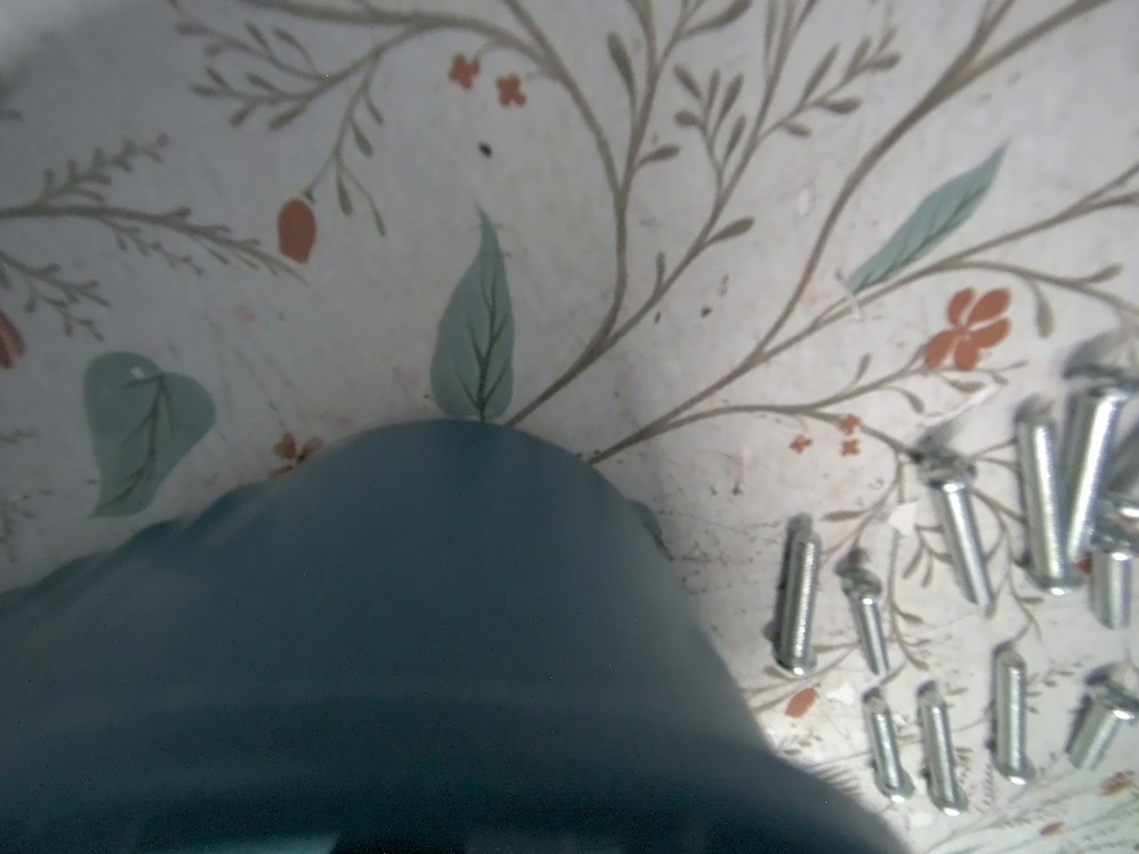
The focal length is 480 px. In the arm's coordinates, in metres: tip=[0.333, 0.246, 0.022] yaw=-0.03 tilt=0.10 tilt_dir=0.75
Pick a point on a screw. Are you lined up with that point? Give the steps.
Screw: at (1113, 707)
Where the gripper would land: (556, 627)
Gap right in the image ≈ 0.153 m
Gap up in the image ≈ -0.034 m
Image right, in the arm's axes = (cos(yaw), sin(yaw)) = (cos(-0.03), sin(-0.03)) = (1.000, -0.030)
Image up, in the arm's axes = (-sin(yaw), cos(yaw)) = (0.030, 1.000)
Move = gap right × image right + gap up × image up = 0.153 × (1.000, -0.030) + (-0.034) × (0.030, 1.000) = (0.152, -0.039) m
New position = tip + move = (0.333, 0.246) + (0.152, -0.039) = (0.485, 0.207) m
Distance to move = √(0.152² + (-0.039)²) = 0.157 m
Lined up (within 0.02 m)? 0.157 ≥ 0.02, so no
